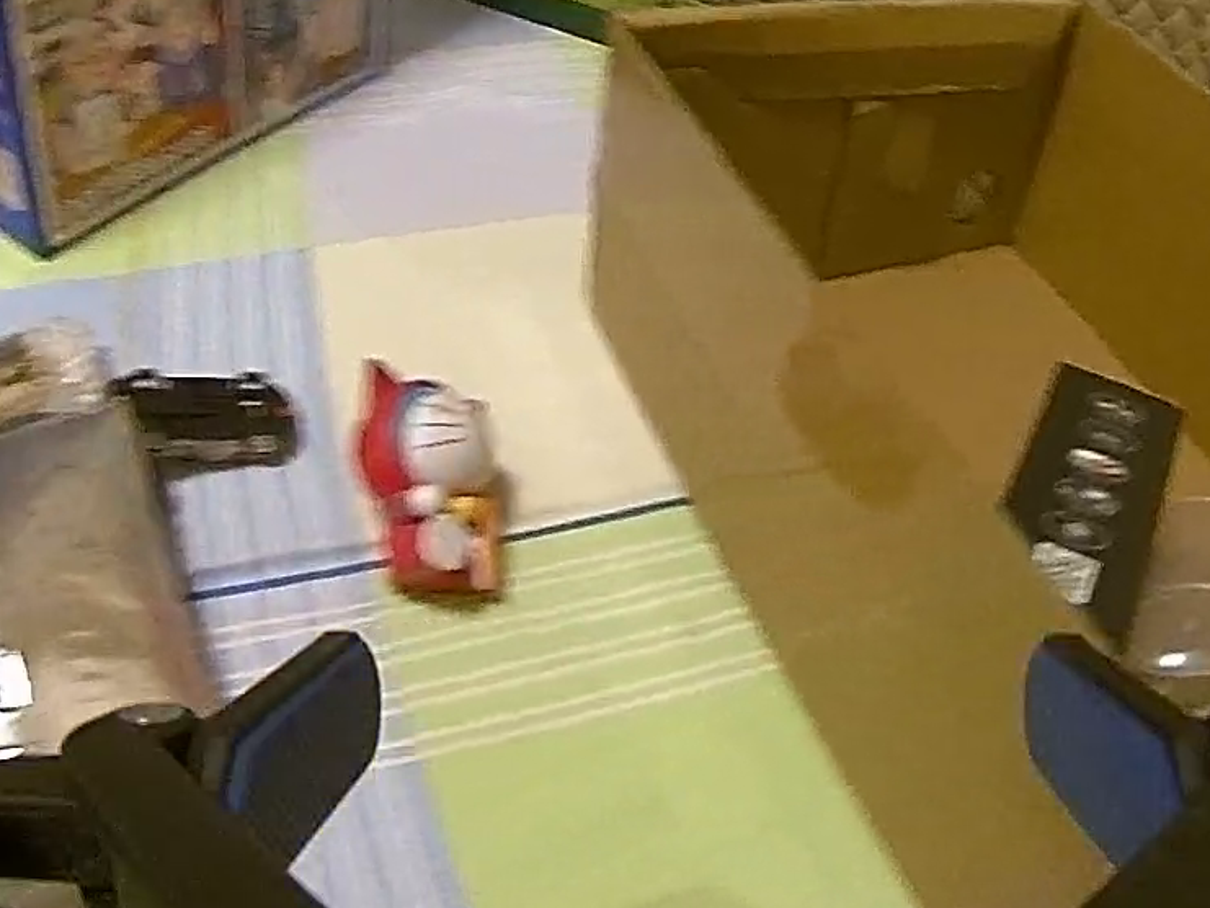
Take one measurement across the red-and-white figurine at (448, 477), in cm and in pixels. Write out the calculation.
Real size ≈ 4.2 cm
Opposite edges: (364, 481), (498, 476)
Size in the image = √((498 - 364)² + (481 - 476)²) = 134 px
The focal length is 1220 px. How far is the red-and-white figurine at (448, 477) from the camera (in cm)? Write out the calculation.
Depth = focal length × real size / size in the image = 1220 × 4.2 / 134 = 38.2 cm
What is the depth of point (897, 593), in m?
0.288
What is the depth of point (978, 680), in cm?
26.0
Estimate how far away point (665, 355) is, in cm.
41.1
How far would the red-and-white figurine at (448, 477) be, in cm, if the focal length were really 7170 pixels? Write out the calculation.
Depth = focal length × real size / size in the image = 7170 × 4.2 / 134 = 224.7 cm
